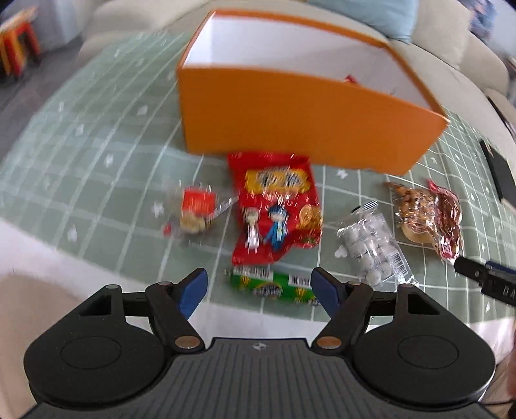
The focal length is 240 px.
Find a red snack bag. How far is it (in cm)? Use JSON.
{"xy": [278, 201], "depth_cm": 21.7}
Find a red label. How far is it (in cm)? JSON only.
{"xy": [197, 201], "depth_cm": 18.7}
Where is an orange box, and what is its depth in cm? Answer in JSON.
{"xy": [262, 80], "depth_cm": 17.2}
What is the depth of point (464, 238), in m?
0.261
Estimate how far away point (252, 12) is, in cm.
25.7
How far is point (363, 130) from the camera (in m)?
0.218
